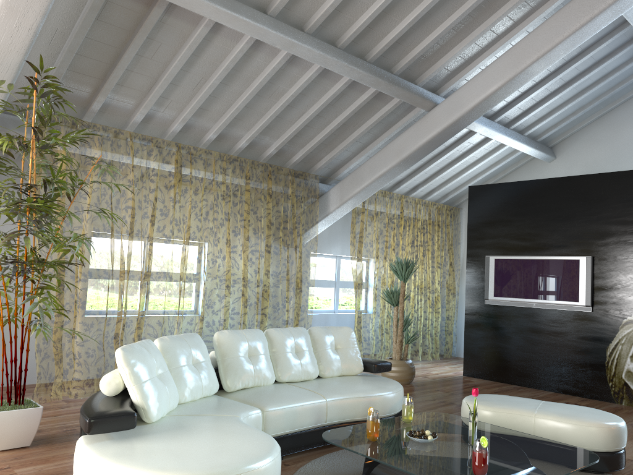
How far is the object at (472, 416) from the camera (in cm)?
314.4
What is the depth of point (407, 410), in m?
3.522
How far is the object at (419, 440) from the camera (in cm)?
316.7
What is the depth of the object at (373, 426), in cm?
312.5
